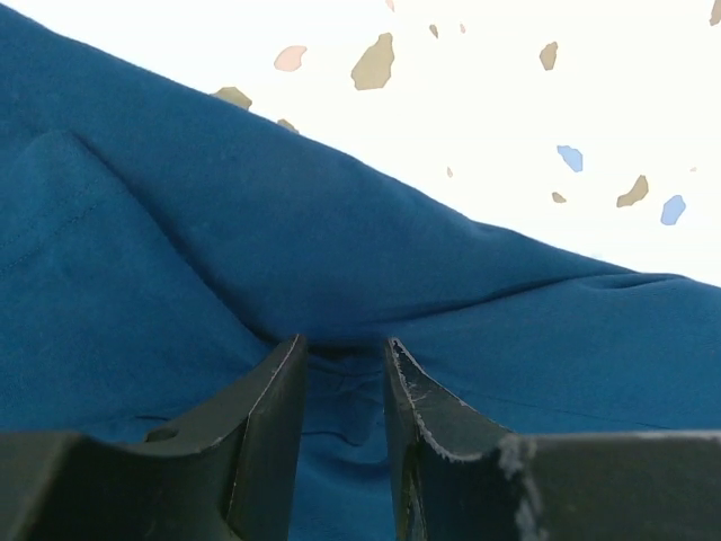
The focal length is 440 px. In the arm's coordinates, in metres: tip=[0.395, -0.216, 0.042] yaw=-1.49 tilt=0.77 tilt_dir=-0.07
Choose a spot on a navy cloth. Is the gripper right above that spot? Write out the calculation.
Navy cloth: pixel (181, 233)
Spot straight below the gripper: (339, 336)
Error right in the image ≈ -0.055 m
Error up in the image ≈ 0.038 m
Image right, in the arm's axes = (cos(yaw), sin(yaw)) = (cos(-1.49), sin(-1.49)) = (0.081, -0.997)
Image up, in the arm's axes = (-sin(yaw), cos(yaw)) = (0.997, 0.081)
Move = error right * image right + error up * image up = -0.055 * (0.081, -0.997) + 0.038 * (0.997, 0.081) = (0.033, 0.058) m
Goal = tip + move = (0.395, -0.216) + (0.033, 0.058) = (0.428, -0.158) m
Length of the move = sqrt(0.033^2 + 0.058^2) = 0.067 m
Lined up (within 0.02 m)? 0.067 >= 0.02, so no
